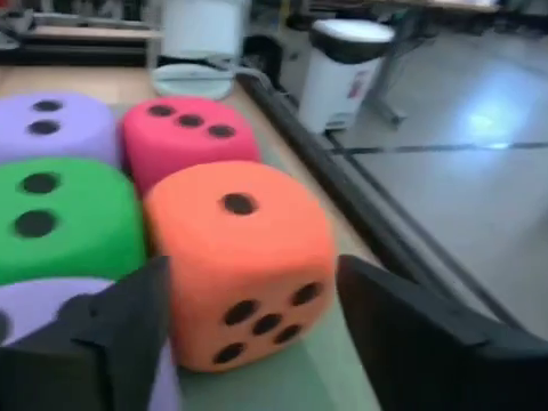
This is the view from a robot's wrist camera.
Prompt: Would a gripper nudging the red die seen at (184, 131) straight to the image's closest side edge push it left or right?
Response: left

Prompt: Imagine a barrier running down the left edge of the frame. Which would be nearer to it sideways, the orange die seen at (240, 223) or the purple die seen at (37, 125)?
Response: the purple die

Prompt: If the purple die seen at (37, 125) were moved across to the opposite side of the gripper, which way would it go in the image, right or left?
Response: right

